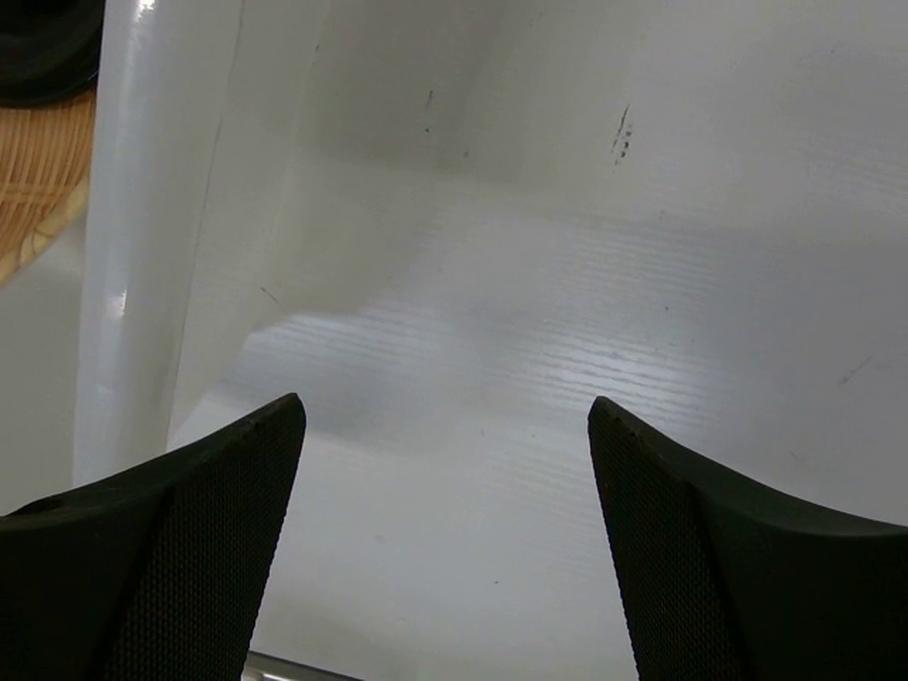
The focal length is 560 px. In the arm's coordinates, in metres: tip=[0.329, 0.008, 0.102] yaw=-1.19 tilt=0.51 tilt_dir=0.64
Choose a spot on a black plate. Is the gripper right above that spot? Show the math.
Black plate: pixel (43, 43)
Going straight down, the gripper lands at: (485, 302)
Error right in the image ≈ -0.148 m
Error up in the image ≈ 0.096 m
Image right, in the arm's axes = (cos(yaw), sin(yaw)) = (cos(-1.19), sin(-1.19)) = (0.372, -0.928)
Image up, in the arm's axes = (-sin(yaw), cos(yaw)) = (0.928, 0.372)
Move = error right × image right + error up × image up = -0.148 × (0.372, -0.928) + 0.096 × (0.928, 0.372) = (0.034, 0.173) m
Goal = tip + move = (0.329, 0.008) + (0.034, 0.173) = (0.363, 0.181) m
Length of the move = √(0.034² + 0.173²) = 0.176 m
Lined up (within 0.02 m)? 0.176 ≥ 0.02, so no
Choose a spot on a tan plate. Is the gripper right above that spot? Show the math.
Tan plate: pixel (43, 170)
Going straight down, the gripper lands at: (485, 302)
Error right in the image ≈ -0.151 m
Error up in the image ≈ 0.055 m
Image right, in the arm's axes = (cos(yaw), sin(yaw)) = (cos(-1.19), sin(-1.19)) = (0.372, -0.928)
Image up, in the arm's axes = (-sin(yaw), cos(yaw)) = (0.928, 0.372)
Move = error right × image right + error up × image up = -0.151 × (0.372, -0.928) + 0.055 × (0.928, 0.372) = (-0.005, 0.161) m
Goal = tip + move = (0.329, 0.008) + (-0.005, 0.161) = (0.324, 0.169) m
Length of the move = √((-0.005)² + 0.161²) = 0.161 m
Lined up (within 0.02 m)? 0.161 ≥ 0.02, so no
